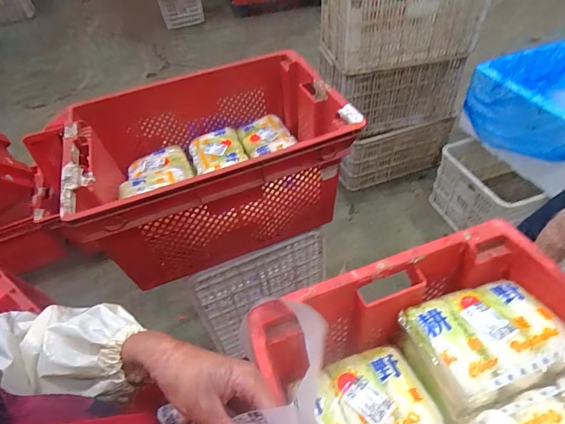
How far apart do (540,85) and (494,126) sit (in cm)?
35.0

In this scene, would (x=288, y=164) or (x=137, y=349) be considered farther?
(x=288, y=164)

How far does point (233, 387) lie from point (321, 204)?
2.109 feet

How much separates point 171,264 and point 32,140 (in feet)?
3.88

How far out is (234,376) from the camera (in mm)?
294

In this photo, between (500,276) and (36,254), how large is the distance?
190.2 cm

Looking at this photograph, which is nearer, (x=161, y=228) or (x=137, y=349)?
(x=137, y=349)

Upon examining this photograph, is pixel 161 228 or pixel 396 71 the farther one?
pixel 396 71

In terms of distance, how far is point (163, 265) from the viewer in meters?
0.83

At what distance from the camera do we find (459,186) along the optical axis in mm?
1572

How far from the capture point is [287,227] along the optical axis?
0.91 metres

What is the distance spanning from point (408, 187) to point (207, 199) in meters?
1.39

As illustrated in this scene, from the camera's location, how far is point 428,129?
174.1 centimetres

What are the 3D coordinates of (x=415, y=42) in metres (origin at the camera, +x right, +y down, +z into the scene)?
(0.525, -0.669, 1.387)

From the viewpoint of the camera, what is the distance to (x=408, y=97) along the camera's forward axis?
1.61m

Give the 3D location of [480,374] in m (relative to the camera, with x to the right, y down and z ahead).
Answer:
(0.240, 0.196, 0.426)

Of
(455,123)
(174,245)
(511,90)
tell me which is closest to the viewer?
(174,245)

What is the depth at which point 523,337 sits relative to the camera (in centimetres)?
44.7

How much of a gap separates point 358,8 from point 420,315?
1.15 meters

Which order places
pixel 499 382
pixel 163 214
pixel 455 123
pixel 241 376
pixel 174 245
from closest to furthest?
pixel 241 376 → pixel 499 382 → pixel 163 214 → pixel 174 245 → pixel 455 123

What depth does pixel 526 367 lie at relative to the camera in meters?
0.42

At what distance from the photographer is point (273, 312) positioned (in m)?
0.47

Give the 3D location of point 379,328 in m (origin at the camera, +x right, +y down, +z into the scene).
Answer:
(0.150, 0.179, 0.542)
